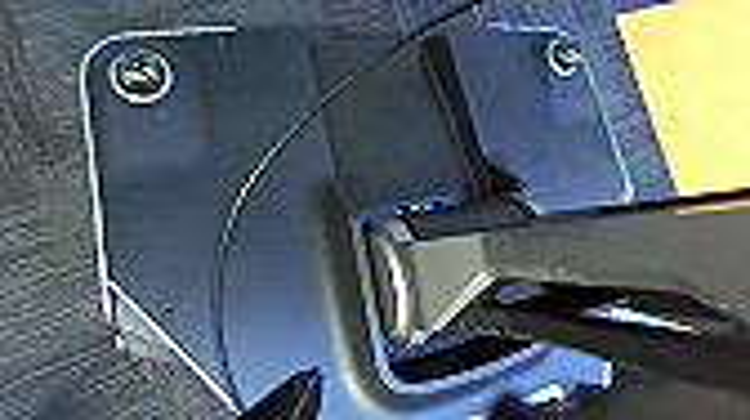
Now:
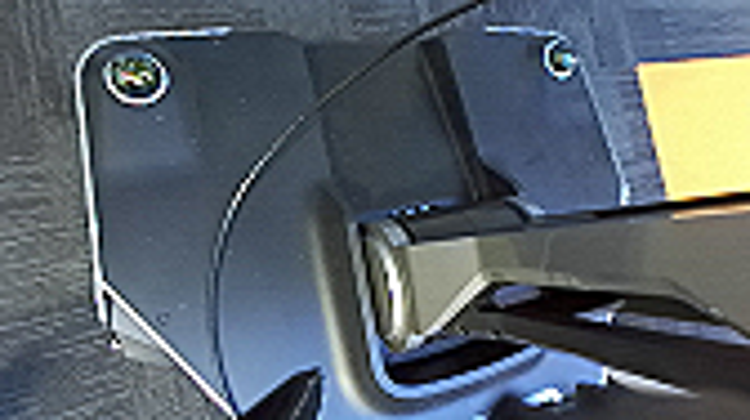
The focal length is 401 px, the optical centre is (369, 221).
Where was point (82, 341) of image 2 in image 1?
[111, 376]
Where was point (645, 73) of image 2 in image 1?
[626, 23]
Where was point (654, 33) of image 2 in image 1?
out of view
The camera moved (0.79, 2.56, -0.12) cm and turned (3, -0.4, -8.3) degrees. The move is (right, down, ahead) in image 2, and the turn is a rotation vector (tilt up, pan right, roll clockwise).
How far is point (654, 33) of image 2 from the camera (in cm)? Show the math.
In image 1: out of view, so can't triangulate
Depth ≈ 109.4 cm
